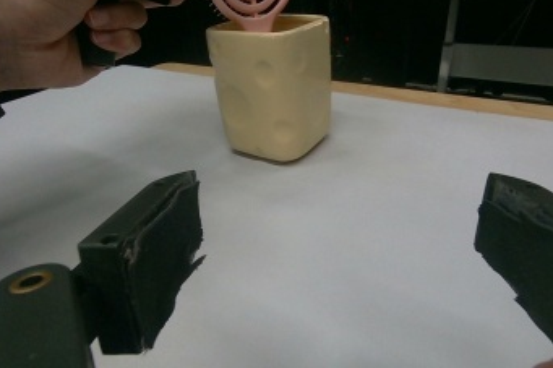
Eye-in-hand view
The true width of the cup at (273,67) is 9.6 cm.
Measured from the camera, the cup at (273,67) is 25.9 cm away.
